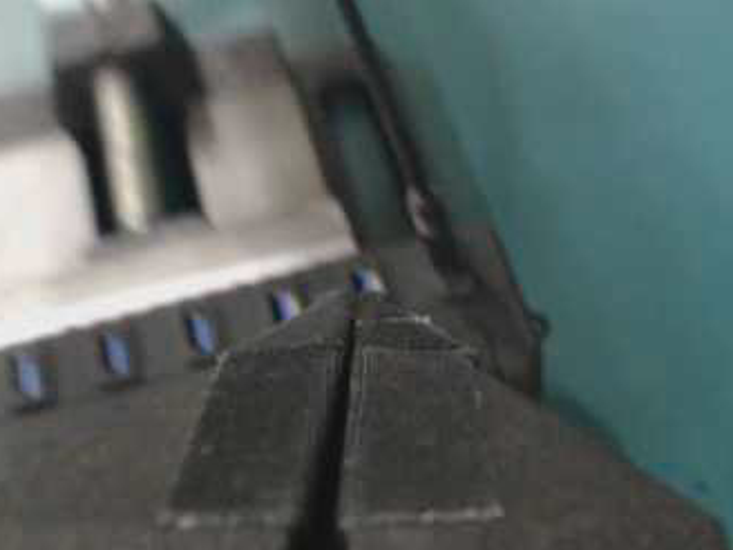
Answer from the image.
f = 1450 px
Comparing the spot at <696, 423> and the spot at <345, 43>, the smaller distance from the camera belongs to the spot at <696, 423>.
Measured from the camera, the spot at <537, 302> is 411 millimeters away.
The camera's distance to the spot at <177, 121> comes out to 431 millimeters.
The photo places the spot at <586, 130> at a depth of 446 millimeters.
